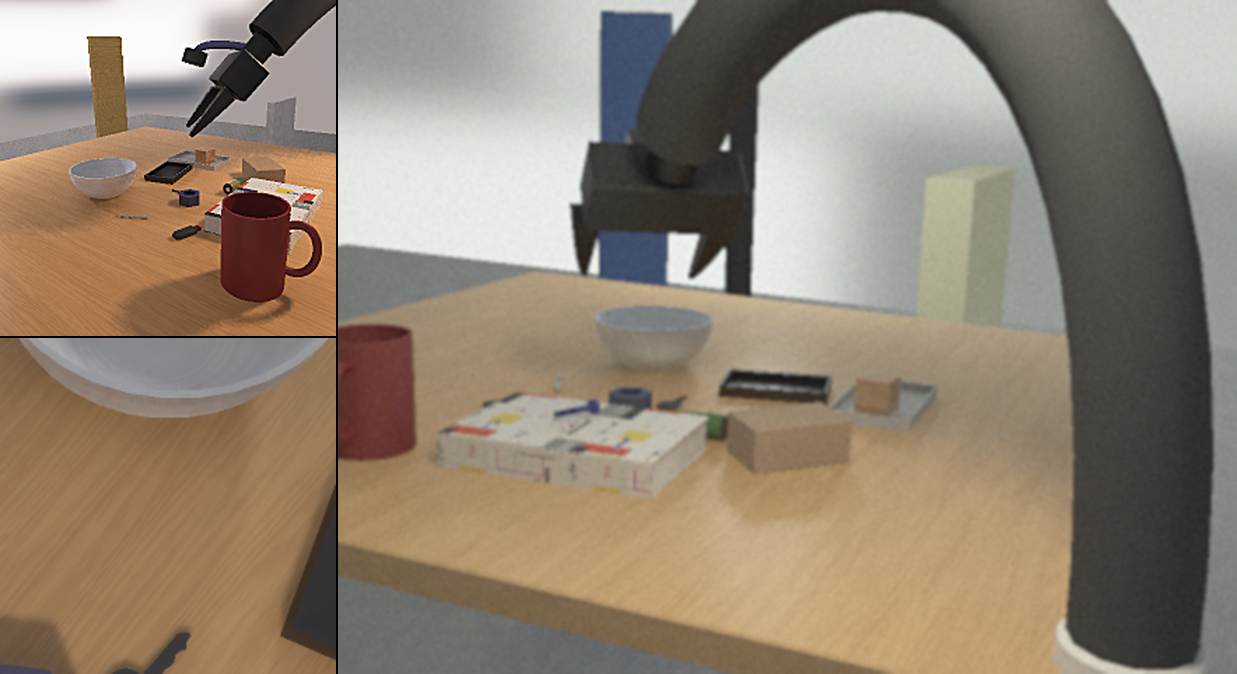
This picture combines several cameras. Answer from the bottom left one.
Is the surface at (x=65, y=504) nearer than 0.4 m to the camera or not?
Yes.
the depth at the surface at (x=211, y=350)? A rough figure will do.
Approx. 0.30 m.
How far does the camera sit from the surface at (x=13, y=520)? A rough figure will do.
Approx. 0.26 m.
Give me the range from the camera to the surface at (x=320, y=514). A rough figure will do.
Approx. 0.28 m.
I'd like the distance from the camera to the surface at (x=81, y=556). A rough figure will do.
Approx. 0.26 m.
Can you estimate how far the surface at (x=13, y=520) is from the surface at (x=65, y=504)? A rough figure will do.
Approx. 0.02 m.
